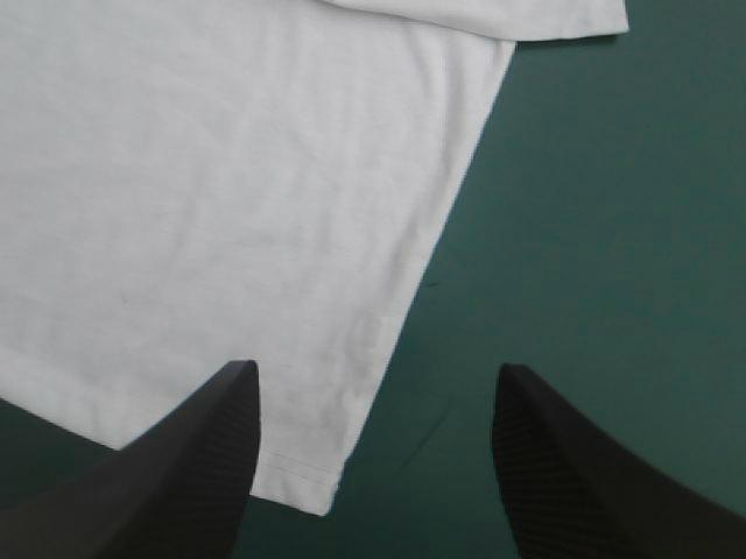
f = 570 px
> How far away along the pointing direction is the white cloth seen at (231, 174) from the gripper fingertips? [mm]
That'd be 180 mm.
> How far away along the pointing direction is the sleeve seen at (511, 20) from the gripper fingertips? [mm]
That'd be 225 mm.
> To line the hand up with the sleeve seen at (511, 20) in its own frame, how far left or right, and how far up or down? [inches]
You'd move 2.8 in to the right and 3.1 in up.
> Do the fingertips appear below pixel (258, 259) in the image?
Yes.
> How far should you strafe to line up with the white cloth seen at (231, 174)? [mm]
Close to 72 mm to the left.
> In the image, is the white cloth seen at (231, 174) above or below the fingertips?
In the image, the white cloth seen at (231, 174) is above the fingertips.
